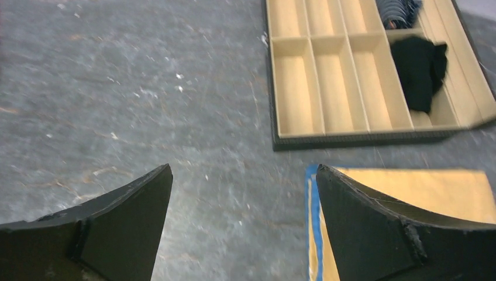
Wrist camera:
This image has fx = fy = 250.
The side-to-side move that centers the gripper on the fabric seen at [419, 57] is 236 millimeters to the right.
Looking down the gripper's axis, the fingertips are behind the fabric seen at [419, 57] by 224 millimeters.
